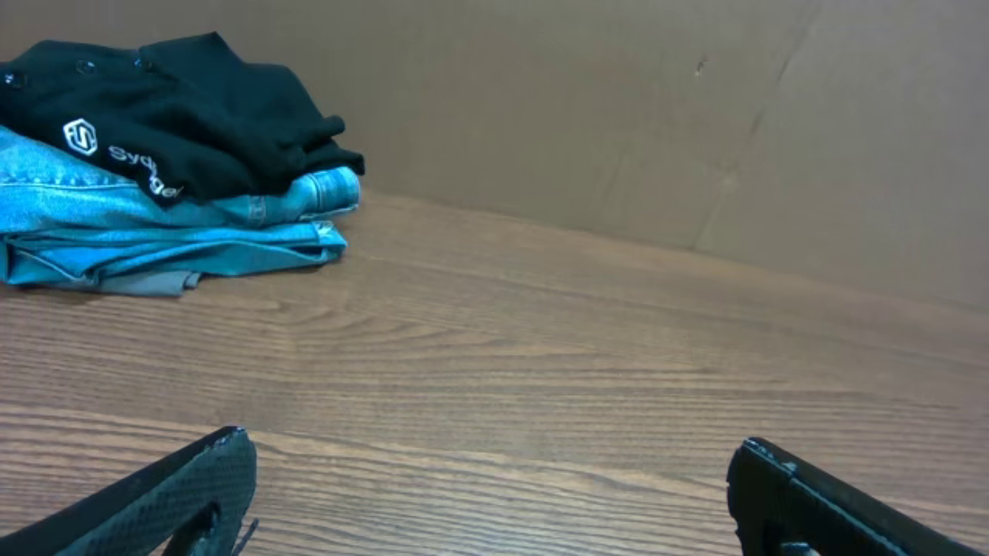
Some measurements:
Camera-to-blue cloth at (90, 238) range? Report lengths in cm. Tell me briefly.
The blue cloth at (90, 238) sits 31.7 cm from the camera.
Relative to the gripper, how far over to the left or right is the blue cloth at (90, 238)? Report lengths in cm. Use a full sentence.
Lining my fingers up with the blue cloth at (90, 238) takes a sideways move of 25.9 cm left.
